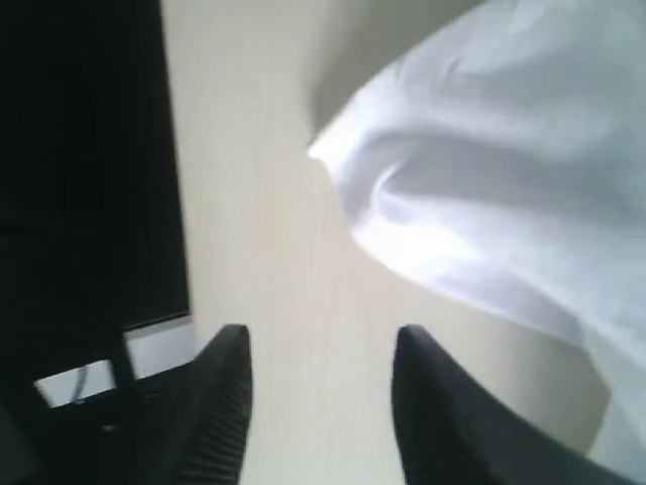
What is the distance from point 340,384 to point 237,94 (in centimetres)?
12.3

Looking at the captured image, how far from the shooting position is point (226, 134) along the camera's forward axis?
0.200 meters

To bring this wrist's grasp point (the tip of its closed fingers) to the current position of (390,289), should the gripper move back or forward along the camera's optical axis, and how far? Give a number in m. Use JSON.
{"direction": "forward", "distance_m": 0.077}

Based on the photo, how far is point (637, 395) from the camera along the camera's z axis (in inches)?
7.52

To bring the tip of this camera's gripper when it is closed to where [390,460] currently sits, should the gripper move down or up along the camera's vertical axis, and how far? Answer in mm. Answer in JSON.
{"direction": "down", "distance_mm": 64}

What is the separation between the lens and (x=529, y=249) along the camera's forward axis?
18.8cm

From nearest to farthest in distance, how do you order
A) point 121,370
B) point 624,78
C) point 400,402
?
1. point 400,402
2. point 624,78
3. point 121,370

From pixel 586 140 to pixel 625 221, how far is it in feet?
0.108

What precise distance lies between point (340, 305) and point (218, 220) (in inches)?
2.37

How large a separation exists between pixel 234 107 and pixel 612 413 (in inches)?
7.43

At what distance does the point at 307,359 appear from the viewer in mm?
202

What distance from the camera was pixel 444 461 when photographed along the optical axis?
80 millimetres

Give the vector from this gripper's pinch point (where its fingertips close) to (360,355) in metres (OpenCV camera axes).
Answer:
(0.016, 0.021, 0.080)

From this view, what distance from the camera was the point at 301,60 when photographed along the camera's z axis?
19.5cm

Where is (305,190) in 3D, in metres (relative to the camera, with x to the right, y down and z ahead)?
(-0.006, -0.013, 0.198)

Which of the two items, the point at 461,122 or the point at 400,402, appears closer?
the point at 400,402

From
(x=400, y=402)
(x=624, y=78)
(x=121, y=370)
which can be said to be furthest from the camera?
(x=121, y=370)

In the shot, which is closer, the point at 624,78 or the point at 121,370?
the point at 624,78

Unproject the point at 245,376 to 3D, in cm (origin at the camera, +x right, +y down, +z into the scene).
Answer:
(-1.6, 3.3, 10.8)

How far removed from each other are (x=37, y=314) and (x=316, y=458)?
206mm

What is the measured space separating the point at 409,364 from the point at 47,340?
297 millimetres

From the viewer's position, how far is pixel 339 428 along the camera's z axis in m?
0.203

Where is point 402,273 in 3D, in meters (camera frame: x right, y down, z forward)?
(0.032, 0.020, 0.196)

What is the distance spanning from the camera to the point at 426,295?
19.5 cm

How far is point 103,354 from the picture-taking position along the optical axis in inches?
14.34

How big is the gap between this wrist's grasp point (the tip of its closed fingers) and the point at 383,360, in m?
0.086
